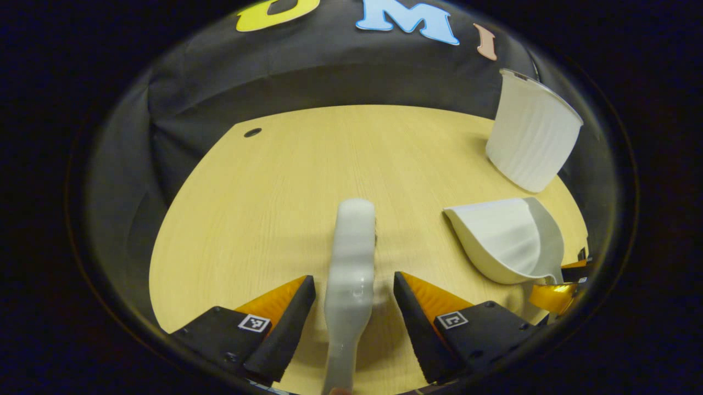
depth margin the spot at pixel (319, 69) over the spot at pixel (300, 293) - 24.8 cm
depth margin the spot at pixel (483, 291) over the spot at pixel (295, 323) - 5.6 cm
depth margin the spot at pixel (400, 287) over the spot at pixel (283, 313) - 3.5 cm
the spot at pixel (267, 305) distance from viewpoint - 7.6 cm
Euclidean the spot at pixel (300, 293)–the spot at pixel (267, 305) - 2.7 cm
distance the spot at pixel (283, 313) to the spot at pixel (400, 287) - 8.1 cm
